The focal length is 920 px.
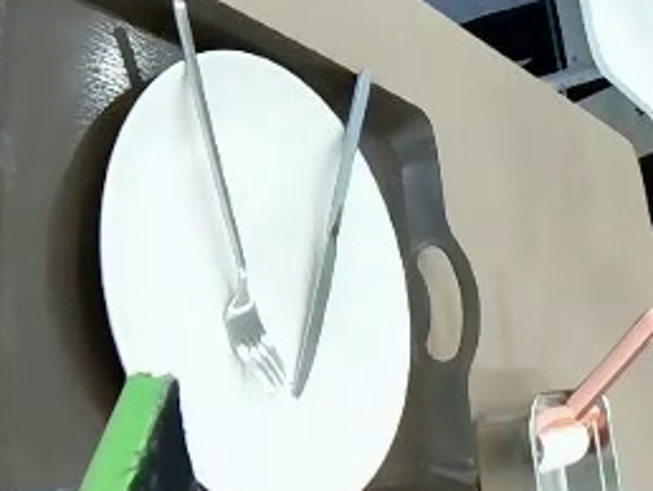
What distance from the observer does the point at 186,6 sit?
1.545ft

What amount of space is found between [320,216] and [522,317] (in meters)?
0.320

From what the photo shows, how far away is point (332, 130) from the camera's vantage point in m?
0.572

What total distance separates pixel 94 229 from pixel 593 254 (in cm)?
70.4

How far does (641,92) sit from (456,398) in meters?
0.990

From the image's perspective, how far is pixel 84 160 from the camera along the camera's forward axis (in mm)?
426

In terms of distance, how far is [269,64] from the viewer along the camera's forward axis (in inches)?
20.61

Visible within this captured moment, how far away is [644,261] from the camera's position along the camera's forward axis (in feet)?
3.846

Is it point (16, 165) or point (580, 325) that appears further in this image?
point (580, 325)

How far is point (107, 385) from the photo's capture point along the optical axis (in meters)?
0.413

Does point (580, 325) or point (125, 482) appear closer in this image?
point (125, 482)

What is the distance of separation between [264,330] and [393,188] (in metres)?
0.204

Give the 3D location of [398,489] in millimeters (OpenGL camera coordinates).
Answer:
(44, -157, -576)

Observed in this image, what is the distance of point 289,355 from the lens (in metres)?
0.510

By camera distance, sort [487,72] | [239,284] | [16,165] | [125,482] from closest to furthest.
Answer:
1. [125,482]
2. [16,165]
3. [239,284]
4. [487,72]

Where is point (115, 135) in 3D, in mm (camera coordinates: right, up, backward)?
(-105, 52, -444)

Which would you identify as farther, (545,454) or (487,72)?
(487,72)

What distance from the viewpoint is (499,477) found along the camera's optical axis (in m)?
0.661

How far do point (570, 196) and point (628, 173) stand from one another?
27.4 cm

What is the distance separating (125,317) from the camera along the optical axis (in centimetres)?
40.4

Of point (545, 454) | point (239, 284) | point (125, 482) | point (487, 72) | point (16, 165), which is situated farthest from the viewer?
point (487, 72)

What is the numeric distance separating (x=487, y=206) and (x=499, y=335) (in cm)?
11.6

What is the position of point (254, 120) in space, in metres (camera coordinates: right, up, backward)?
(-0.041, 0.070, -0.518)
